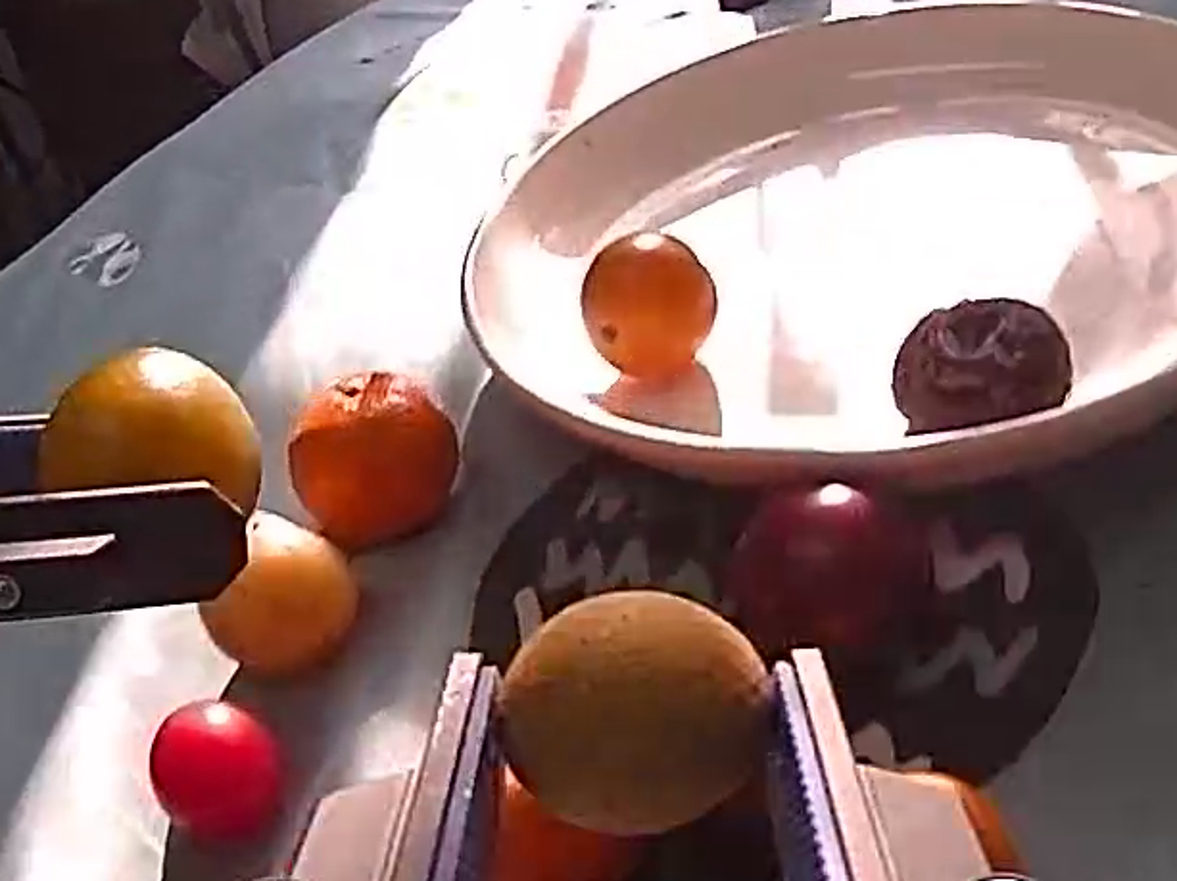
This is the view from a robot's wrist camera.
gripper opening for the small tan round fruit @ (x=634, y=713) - 26 millimeters.
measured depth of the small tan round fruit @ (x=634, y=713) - 108 millimeters.
